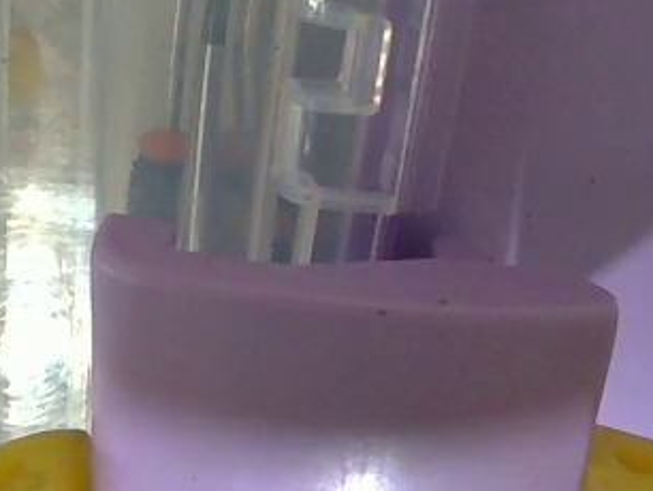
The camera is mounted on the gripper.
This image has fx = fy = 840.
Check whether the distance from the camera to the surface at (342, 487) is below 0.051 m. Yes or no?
no

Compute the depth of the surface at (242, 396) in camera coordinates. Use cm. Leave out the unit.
7.7

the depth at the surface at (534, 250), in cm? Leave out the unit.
10.9

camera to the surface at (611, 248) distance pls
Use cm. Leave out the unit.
11.3

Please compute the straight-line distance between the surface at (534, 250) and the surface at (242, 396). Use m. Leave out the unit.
0.048

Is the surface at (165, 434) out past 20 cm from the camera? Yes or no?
no

